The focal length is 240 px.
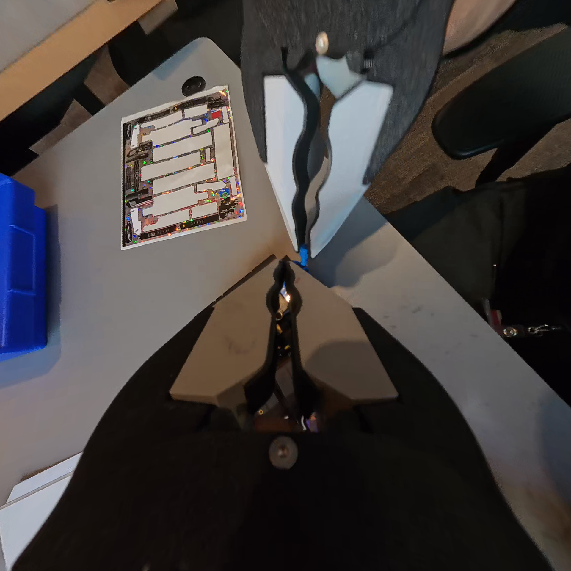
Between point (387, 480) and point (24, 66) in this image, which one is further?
point (24, 66)

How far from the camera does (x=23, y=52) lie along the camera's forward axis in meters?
0.275

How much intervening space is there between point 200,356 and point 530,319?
0.334 m

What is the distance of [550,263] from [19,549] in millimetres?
594

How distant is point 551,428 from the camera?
0.184m

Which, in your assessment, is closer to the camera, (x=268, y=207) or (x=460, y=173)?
(x=268, y=207)

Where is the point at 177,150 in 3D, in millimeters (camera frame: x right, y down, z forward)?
(-139, -174, 310)

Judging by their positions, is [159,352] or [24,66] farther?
[24,66]

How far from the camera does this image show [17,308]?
248 mm

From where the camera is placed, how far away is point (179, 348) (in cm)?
7.8

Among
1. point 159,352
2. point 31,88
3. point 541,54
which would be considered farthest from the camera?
point 31,88

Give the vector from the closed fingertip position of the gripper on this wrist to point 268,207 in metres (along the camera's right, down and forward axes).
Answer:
(-0.018, -0.073, 0.118)

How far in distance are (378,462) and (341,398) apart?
0.017 m

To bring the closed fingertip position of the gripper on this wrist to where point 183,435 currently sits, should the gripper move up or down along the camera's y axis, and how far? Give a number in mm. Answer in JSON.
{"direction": "down", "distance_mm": 50}

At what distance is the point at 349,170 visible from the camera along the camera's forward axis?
0.126 metres

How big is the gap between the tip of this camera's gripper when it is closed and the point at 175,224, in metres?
0.197

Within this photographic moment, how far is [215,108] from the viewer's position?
0.314 metres

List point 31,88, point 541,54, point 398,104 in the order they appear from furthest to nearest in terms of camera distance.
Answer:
point 31,88 > point 541,54 > point 398,104

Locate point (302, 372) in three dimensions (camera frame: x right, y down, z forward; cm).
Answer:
(0.5, 2.6, 7.1)

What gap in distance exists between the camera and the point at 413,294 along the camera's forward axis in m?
0.223

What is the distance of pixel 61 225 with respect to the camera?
317 mm

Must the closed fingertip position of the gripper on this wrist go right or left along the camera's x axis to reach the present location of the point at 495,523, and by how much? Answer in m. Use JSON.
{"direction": "right", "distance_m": 0.039}

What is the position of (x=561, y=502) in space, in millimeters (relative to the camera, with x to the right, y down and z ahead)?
(201, 158, 174)

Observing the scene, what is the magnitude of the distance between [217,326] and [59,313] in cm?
31.9

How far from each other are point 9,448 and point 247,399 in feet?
1.234

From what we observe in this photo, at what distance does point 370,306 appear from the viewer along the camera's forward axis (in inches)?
8.98

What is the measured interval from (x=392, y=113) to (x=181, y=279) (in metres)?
0.241
